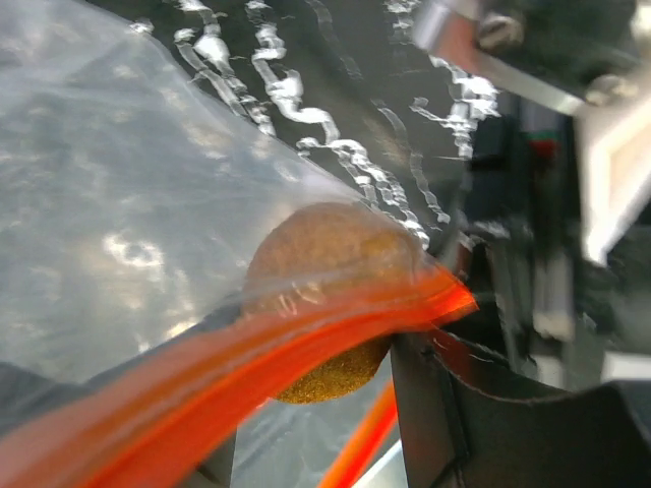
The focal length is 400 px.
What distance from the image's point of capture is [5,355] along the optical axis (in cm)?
28.4

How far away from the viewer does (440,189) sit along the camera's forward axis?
0.39 metres

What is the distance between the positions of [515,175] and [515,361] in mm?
62

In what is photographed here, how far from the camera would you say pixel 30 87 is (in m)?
0.25

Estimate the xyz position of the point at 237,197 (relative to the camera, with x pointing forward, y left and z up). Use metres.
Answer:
(0.313, 0.071, 0.040)

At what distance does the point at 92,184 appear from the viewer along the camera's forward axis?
10.84 inches

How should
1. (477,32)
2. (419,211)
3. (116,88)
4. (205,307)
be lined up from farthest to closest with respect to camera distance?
1. (419,211)
2. (205,307)
3. (116,88)
4. (477,32)

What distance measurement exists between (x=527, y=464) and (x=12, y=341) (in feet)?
1.13

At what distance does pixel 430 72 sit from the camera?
0.35 metres

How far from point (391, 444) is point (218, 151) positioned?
36.6 centimetres

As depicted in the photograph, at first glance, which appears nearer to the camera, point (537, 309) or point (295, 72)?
point (537, 309)

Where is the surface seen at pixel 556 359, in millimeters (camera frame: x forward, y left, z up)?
(123, -72, -35)

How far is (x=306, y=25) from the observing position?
0.30 metres

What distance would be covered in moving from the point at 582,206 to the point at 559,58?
4.8cm

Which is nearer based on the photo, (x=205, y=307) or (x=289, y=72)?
(x=289, y=72)

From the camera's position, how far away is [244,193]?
31.5 cm

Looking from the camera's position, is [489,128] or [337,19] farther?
[337,19]

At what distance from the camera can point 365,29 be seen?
31.7cm

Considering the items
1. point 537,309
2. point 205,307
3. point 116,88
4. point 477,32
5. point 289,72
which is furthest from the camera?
point 205,307

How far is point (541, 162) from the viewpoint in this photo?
0.363 ft

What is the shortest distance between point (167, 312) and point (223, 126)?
15.4cm

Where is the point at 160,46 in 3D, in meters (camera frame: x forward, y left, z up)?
(0.268, 0.114, 0.138)
